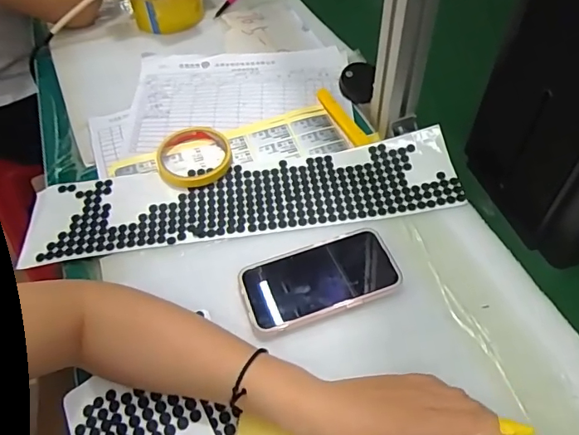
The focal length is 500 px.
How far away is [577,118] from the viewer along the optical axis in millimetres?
425

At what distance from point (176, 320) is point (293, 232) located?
6.47 inches

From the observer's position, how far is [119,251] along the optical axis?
0.526 m

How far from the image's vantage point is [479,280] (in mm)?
477

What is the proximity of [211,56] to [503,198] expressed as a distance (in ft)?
1.449

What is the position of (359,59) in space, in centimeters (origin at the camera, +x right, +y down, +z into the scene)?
(9.7, -21.9, 68.7)

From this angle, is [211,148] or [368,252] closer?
[368,252]

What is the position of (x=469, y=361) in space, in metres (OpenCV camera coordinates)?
(0.158, 0.126, 0.434)

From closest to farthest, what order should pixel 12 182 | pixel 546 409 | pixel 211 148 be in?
pixel 546 409, pixel 211 148, pixel 12 182

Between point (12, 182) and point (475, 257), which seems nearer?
point (475, 257)

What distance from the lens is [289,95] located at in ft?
2.207

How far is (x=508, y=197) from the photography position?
539mm

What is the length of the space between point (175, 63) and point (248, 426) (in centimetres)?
51.1

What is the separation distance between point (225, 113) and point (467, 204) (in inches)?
12.85

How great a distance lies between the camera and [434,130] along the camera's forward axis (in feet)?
1.900

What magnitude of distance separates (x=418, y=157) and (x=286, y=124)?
0.170 metres

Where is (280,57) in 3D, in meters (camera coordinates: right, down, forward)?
(-0.012, -0.226, 0.704)

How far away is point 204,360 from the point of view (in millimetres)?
403

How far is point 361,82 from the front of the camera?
66.3 centimetres

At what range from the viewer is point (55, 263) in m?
0.524

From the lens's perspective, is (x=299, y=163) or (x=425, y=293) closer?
(x=425, y=293)

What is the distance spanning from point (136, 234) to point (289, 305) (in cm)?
19.3

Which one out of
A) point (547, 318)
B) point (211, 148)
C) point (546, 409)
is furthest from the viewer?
point (211, 148)
